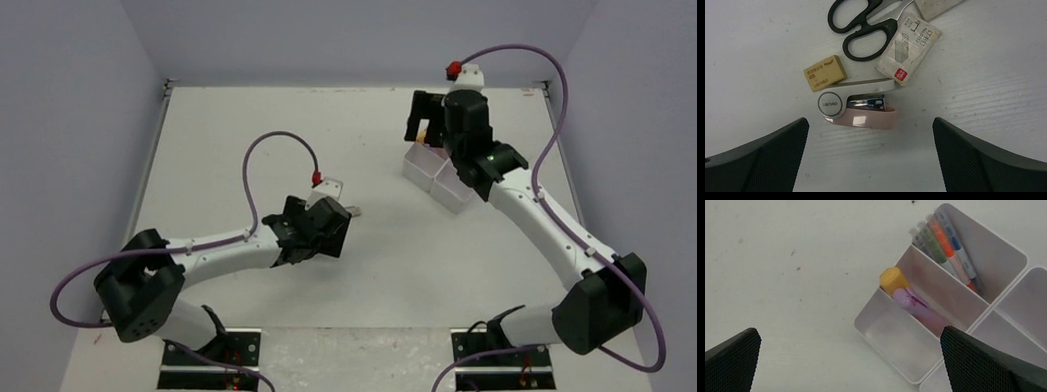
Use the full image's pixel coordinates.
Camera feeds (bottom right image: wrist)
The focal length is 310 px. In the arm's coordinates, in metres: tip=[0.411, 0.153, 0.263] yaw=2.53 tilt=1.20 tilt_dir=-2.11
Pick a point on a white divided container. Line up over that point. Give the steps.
White divided container: pixel (898, 340)
Where the gripper would land: (890, 367)
Error right in the picture: about 0.011 m
Error up in the picture: about 0.032 m
Picture right, in the arm's axes = (cos(yaw), sin(yaw)) = (cos(2.53), sin(2.53)) = (-0.819, 0.574)
Picture up, in the arm's axes = (-sin(yaw), cos(yaw)) = (-0.574, -0.819)
Move = error right * picture right + error up * picture up = 0.011 * (-0.819, 0.574) + 0.032 * (-0.574, -0.819) = (-0.027, -0.020) m
Goal = tip + move = (0.411, 0.153) + (-0.027, -0.020) = (0.384, 0.133) m
Distance to move = sqrt((-0.027)^2 + (-0.020)^2) = 0.034 m
Already lined up (within 0.02 m)? 0.034 >= 0.02, so no
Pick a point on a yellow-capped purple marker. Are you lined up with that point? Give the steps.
Yellow-capped purple marker: pixel (910, 297)
Where the gripper would land: (890, 367)
Error right in the picture: about 0.029 m
Error up in the picture: about 0.057 m
Picture right, in the arm's axes = (cos(yaw), sin(yaw)) = (cos(2.53), sin(2.53)) = (-0.819, 0.574)
Picture up, in the arm's axes = (-sin(yaw), cos(yaw)) = (-0.574, -0.819)
Move = error right * picture right + error up * picture up = 0.029 * (-0.819, 0.574) + 0.057 * (-0.574, -0.819) = (-0.056, -0.030) m
Goal = tip + move = (0.411, 0.153) + (-0.056, -0.030) = (0.355, 0.123) m
Distance to move = sqrt((-0.056)^2 + (-0.030)^2) = 0.064 m
Lined up (within 0.02 m)? 0.064 >= 0.02, so no
